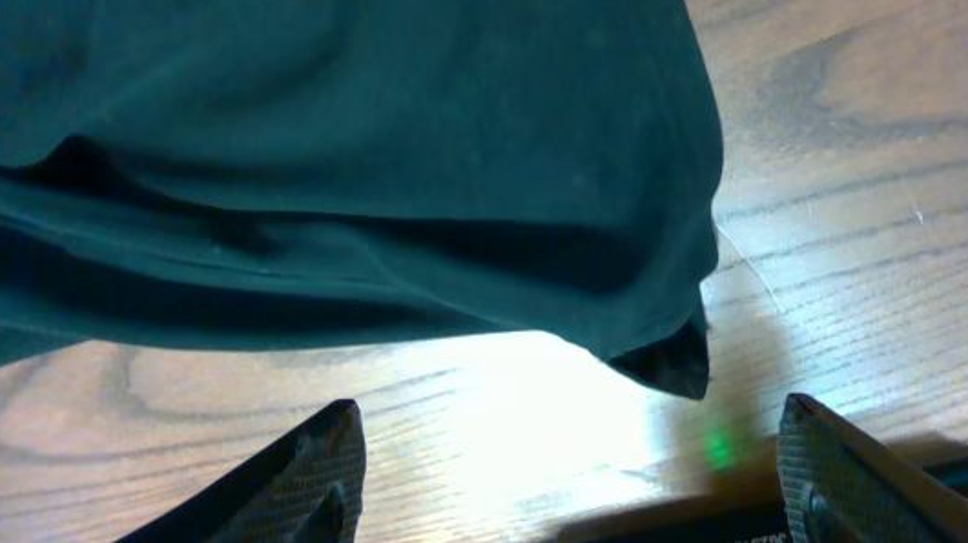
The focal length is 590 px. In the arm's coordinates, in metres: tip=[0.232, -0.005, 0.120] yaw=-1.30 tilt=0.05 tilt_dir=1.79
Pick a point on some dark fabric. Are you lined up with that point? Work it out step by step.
Dark fabric: at (356, 115)
Where the gripper would land: (587, 180)
Gap right in the image ≈ -0.080 m
Gap up in the image ≈ 0.022 m
Image right, in the arm's axes = (cos(yaw), sin(yaw)) = (cos(-1.30), sin(-1.30)) = (0.267, -0.964)
Image up, in the arm's axes = (-sin(yaw), cos(yaw)) = (0.964, 0.267)
Move = gap right × image right + gap up × image up = -0.080 × (0.267, -0.964) + 0.022 × (0.964, 0.267) = (0.000, 0.083) m
New position = tip + move = (0.232, -0.005) + (0.000, 0.083) = (0.232, 0.078) m
Distance to move = √(0.000² + 0.083²) = 0.083 m
Lined up (within 0.02 m)? 0.083 ≥ 0.02, so no
